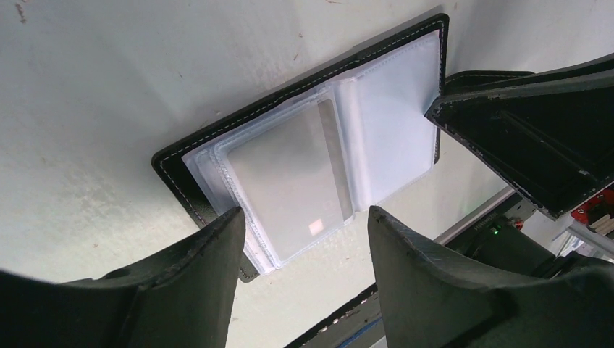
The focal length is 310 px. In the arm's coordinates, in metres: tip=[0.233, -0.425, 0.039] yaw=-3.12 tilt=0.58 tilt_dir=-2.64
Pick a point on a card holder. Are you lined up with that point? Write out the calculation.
Card holder: pixel (308, 156)
Where the gripper would land: (287, 191)
Offset right in the picture ≈ 0.013 m
Offset up in the picture ≈ 0.017 m
Picture right, in the arm's axes = (cos(yaw), sin(yaw)) = (cos(-3.12), sin(-3.12)) = (-1.000, -0.022)
Picture up, in the arm's axes = (-sin(yaw), cos(yaw)) = (0.022, -1.000)
Move = offset right · picture right + offset up · picture up = 0.013 · (-1.000, -0.022) + 0.017 · (0.022, -1.000) = (-0.013, -0.017) m
Target = tip + move = (0.233, -0.425) + (-0.013, -0.017) = (0.220, -0.442) m
Distance to move = √((-0.013)² + (-0.017)²) = 0.021 m
Lined up (within 0.02 m)? 0.021 ≥ 0.02, so no
